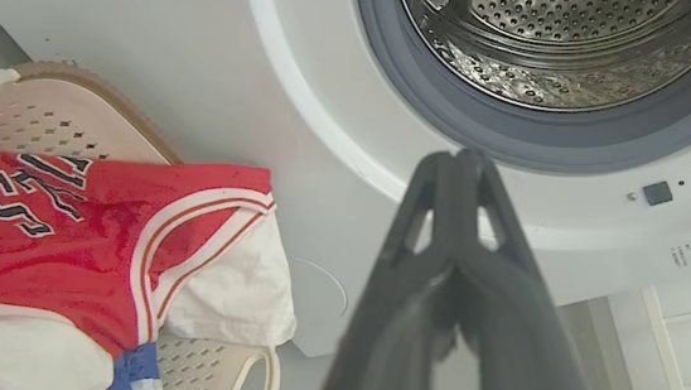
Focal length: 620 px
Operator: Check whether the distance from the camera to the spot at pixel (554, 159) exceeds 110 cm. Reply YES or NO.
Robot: NO.
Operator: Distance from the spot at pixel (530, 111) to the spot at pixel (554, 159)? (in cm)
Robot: 5.2 cm.
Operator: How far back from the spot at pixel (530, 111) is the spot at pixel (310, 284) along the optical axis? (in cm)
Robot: 14.9 cm.
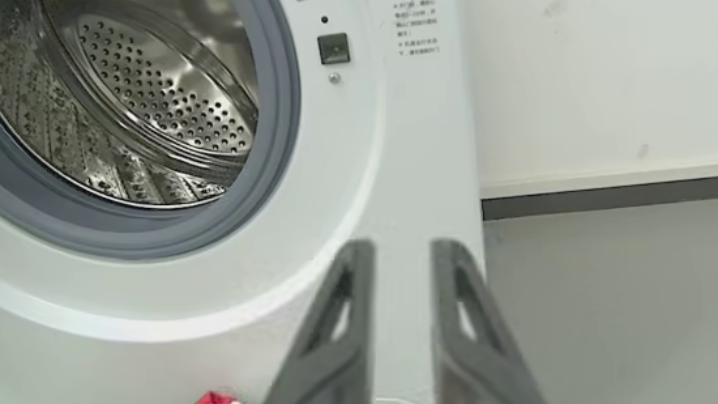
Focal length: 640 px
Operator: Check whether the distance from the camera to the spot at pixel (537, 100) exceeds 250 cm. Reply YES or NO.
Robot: NO.
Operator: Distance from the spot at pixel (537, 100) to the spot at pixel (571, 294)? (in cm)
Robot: 33.3 cm.
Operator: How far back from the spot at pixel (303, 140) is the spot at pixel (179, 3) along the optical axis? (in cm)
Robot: 34.6 cm.
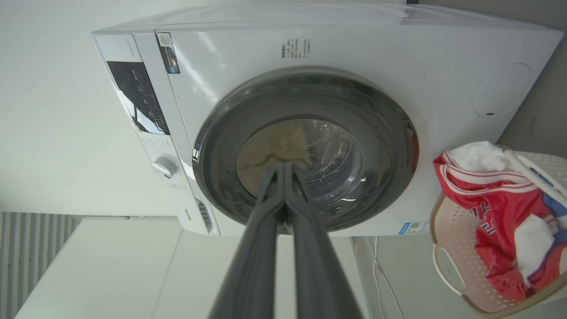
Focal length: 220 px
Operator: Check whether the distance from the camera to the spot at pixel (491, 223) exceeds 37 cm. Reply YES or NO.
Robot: YES.
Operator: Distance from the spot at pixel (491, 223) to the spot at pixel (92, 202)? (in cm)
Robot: 206.0 cm.
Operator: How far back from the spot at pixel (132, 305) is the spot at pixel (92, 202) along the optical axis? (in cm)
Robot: 34.7 cm.
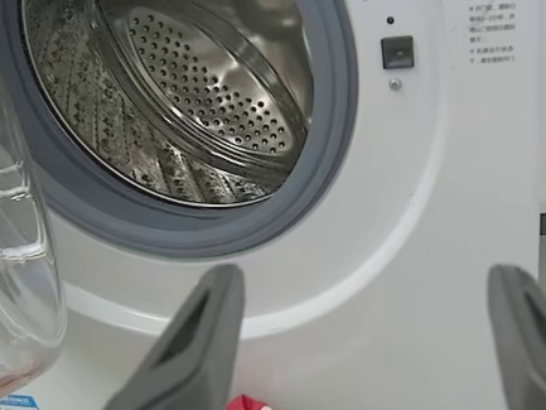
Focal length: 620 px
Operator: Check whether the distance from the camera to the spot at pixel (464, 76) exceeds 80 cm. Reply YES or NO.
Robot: NO.
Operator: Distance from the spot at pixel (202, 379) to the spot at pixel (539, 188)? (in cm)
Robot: 40.1 cm.
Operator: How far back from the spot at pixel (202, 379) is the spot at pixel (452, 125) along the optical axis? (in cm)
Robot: 34.2 cm.
